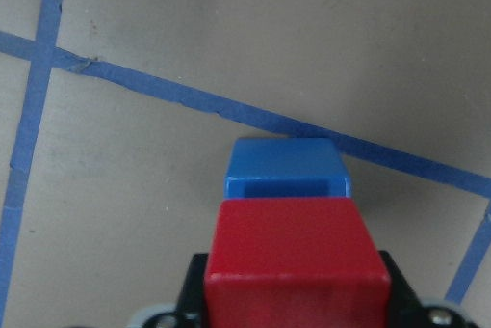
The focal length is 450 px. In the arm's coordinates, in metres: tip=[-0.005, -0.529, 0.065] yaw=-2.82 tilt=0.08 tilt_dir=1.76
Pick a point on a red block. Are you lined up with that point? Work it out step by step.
Red block: at (297, 278)
Going straight down, the gripper lands at: (282, 205)
Gap right in the image: about 0.001 m
Gap up in the image: about 0.021 m (as if seen from straight overhead; perspective puts the point's pixel below the landing spot)
Image right, in the arm's axes = (cos(yaw), sin(yaw)) = (cos(-2.82), sin(-2.82)) = (-0.949, -0.316)
Image up, in the arm's axes = (-sin(yaw), cos(yaw)) = (0.316, -0.949)
Move = gap right * image right + gap up * image up = 0.001 * (-0.949, -0.316) + 0.021 * (0.316, -0.949) = (0.006, -0.020) m
New position = tip + move = (-0.005, -0.529) + (0.006, -0.020) = (0.001, -0.549) m
Distance to move = sqrt(0.006^2 + (-0.020)^2) = 0.021 m
Lined up (within 0.02 m)? 0.021 >= 0.02, so no
